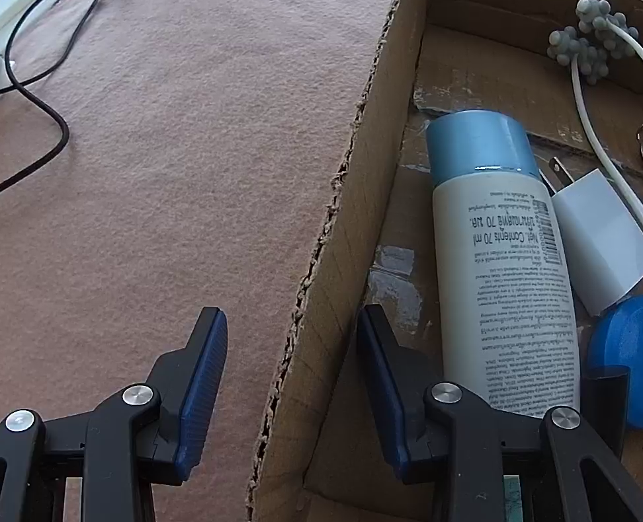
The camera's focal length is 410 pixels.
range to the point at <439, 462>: 70 millimeters.
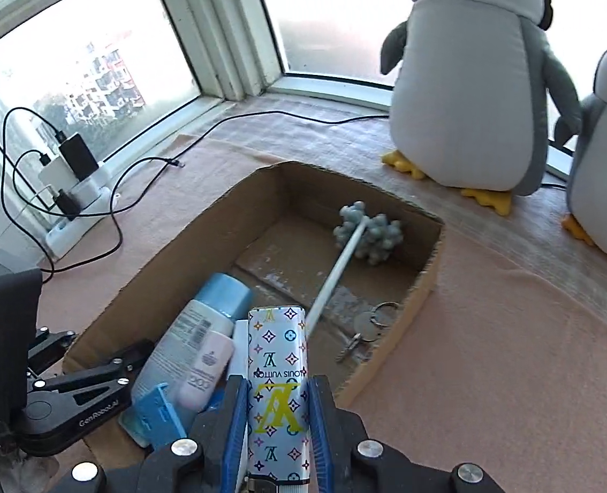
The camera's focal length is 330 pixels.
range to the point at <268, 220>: 314 millimeters.
